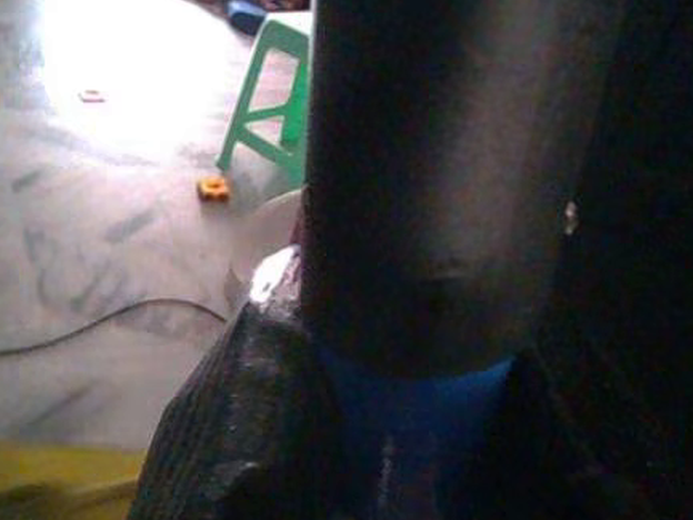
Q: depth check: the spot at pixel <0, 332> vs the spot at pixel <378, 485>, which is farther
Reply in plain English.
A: The spot at pixel <0, 332>.
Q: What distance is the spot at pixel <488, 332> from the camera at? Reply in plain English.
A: That's 64 mm.
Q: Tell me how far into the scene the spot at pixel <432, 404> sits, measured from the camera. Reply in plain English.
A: Roughly 68 mm from the viewpoint.
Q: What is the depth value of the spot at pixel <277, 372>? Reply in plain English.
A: Roughly 63 mm from the viewpoint.
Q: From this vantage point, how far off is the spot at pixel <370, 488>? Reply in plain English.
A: Somewhere near 75 mm.
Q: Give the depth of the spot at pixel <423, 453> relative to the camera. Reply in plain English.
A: Roughly 72 mm from the viewpoint.
